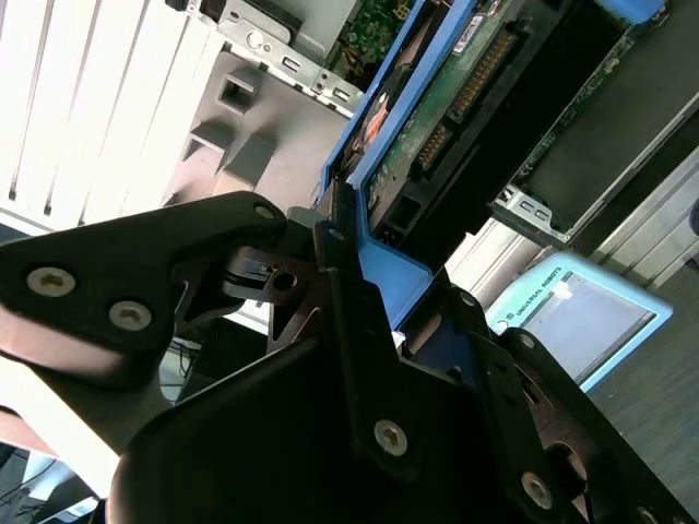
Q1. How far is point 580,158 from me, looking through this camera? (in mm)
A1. 397 millimeters

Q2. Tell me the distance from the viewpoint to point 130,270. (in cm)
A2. 7.5 centimeters

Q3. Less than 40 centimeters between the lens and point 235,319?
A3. no

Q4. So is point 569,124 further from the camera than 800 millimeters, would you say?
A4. no

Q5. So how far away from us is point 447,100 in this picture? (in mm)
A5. 121 millimeters

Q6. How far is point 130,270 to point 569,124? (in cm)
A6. 48.4 centimeters

